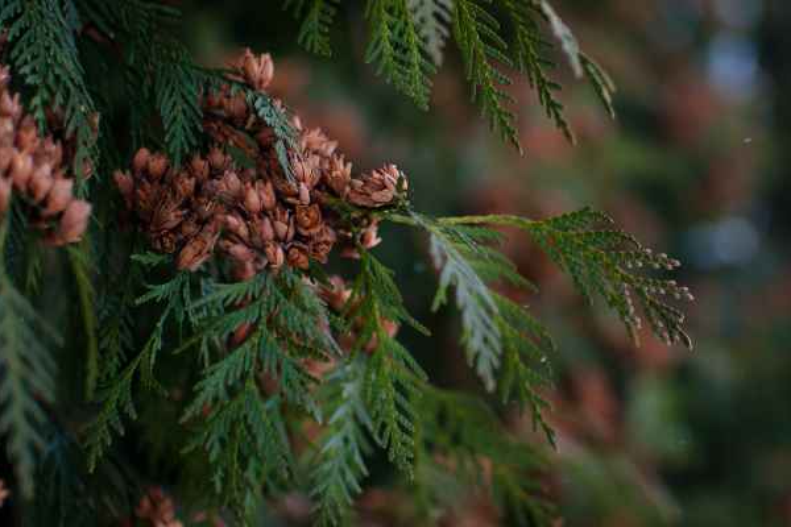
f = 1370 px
Q1. Which has the larger depth value, pixel [4, 324] or pixel [516, 380]?
A1. Pixel [516, 380]

Q2. How far is the evergreen sprig near [605, 266] from me, looking through this camera?
A2. About 43.3 cm

Q3. If I'm looking through this camera, how far away is the brown cone cluster on branch near [255, 190]?
A3. About 41.7 cm

